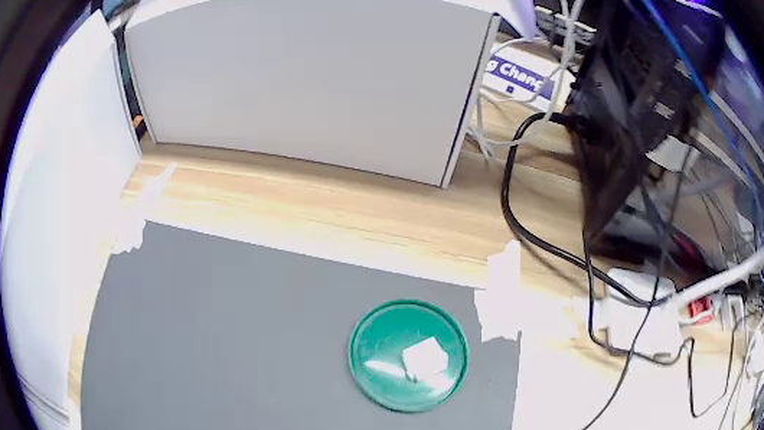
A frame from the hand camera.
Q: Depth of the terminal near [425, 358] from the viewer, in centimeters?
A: 28.9 centimeters
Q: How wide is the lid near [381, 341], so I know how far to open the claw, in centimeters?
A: 8.6 centimeters
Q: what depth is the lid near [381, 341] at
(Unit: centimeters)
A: 29.3 centimeters
